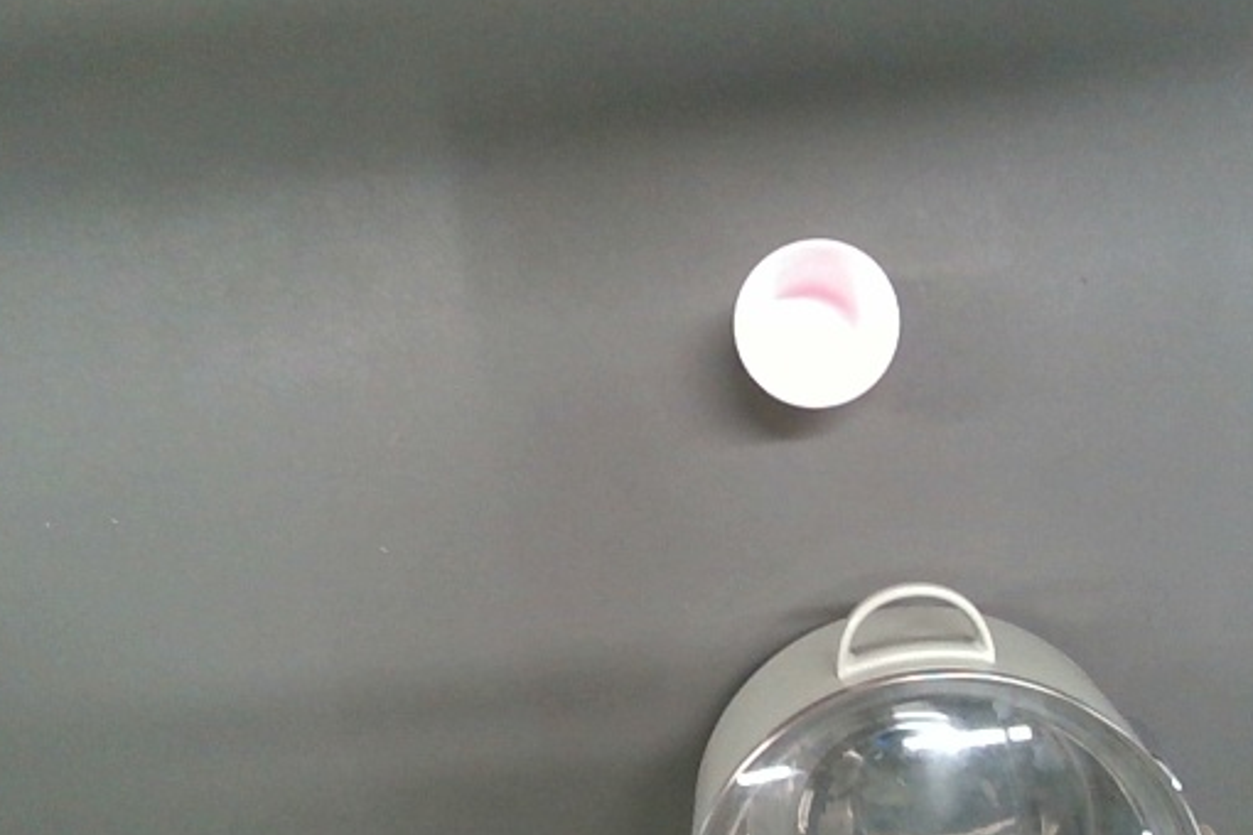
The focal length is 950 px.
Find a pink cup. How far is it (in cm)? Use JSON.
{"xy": [816, 322], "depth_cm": 52.4}
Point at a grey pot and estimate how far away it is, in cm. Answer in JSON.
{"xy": [870, 809], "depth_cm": 55.2}
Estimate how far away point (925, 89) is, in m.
0.504
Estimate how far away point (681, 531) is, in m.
0.548
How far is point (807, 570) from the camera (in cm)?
54.9
